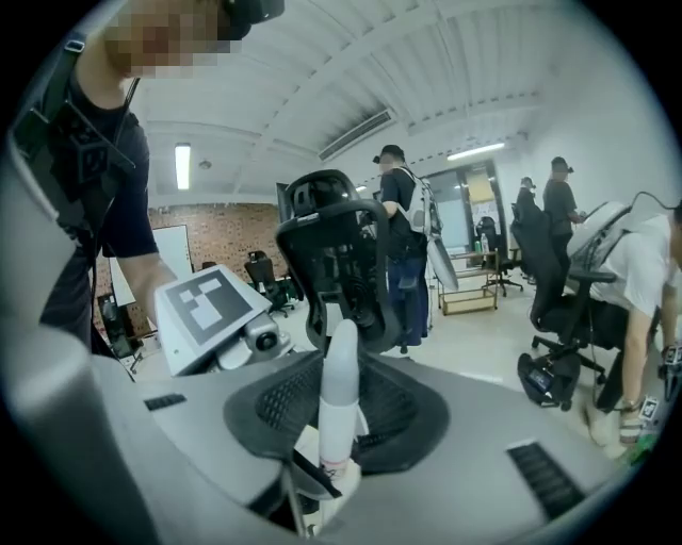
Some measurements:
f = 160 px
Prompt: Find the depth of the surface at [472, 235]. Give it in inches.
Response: ~132.3 inches

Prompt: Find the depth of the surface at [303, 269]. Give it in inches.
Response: ~29.8 inches

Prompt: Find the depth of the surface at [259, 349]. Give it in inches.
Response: ~4.7 inches

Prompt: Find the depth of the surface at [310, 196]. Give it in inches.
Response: ~21.3 inches

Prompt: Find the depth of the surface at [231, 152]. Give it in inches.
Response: ~79.5 inches

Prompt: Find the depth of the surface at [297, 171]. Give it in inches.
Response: ~125.2 inches

